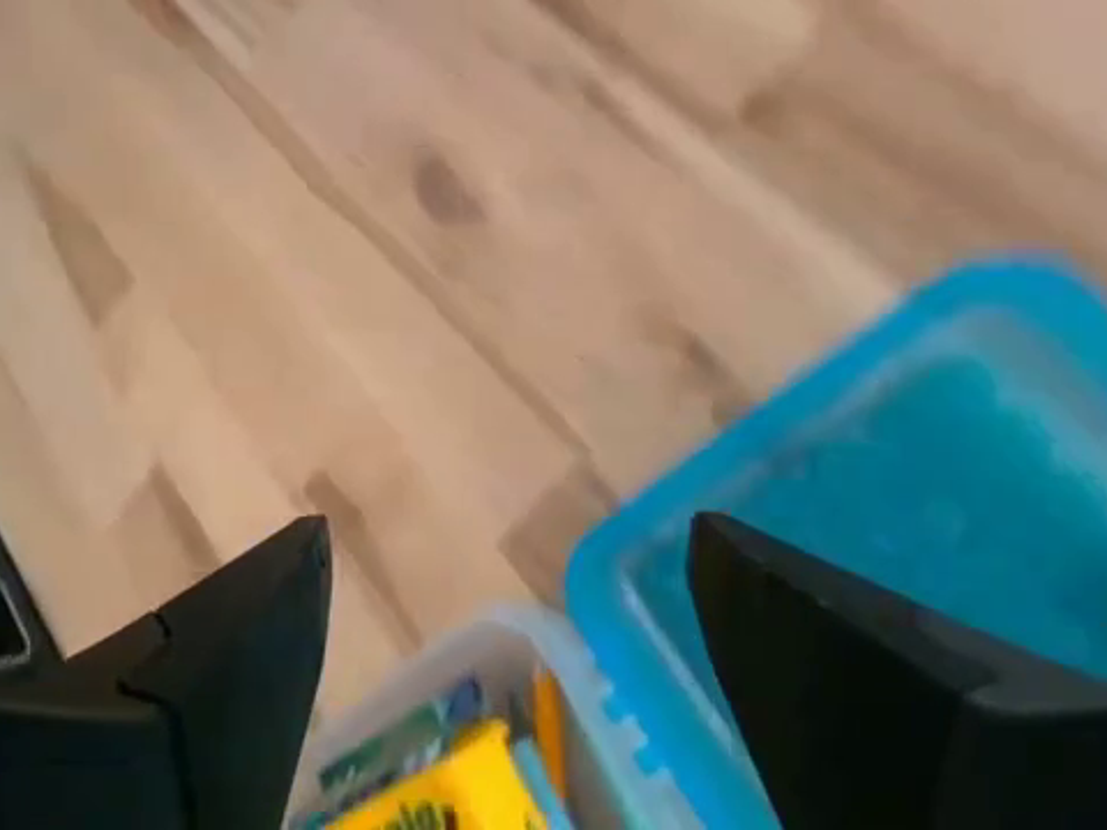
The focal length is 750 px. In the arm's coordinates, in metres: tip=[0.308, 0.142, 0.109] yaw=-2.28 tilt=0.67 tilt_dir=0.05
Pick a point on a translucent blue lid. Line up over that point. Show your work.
Translucent blue lid: pixel (955, 462)
Spot straight below the gripper: (664, 528)
Offset right in the picture ≈ 0.065 m
Offset up in the picture ≈ 0.016 m
Picture right, in the arm's axes = (cos(yaw), sin(yaw)) = (cos(-2.28), sin(-2.28)) = (-0.651, -0.759)
Picture up, in the arm's axes = (-sin(yaw), cos(yaw)) = (0.759, -0.651)
Move = offset right × picture right + offset up × picture up = 0.065 × (-0.651, -0.759) + 0.016 × (0.759, -0.651) = (-0.030, -0.060) m
Target = tip + move = (0.308, 0.142) + (-0.030, -0.060) = (0.278, 0.082) m
Length of the move = √((-0.030)² + (-0.060)²) = 0.067 m
Already lined up (within 0.02 m)? 0.067 ≥ 0.02, so no
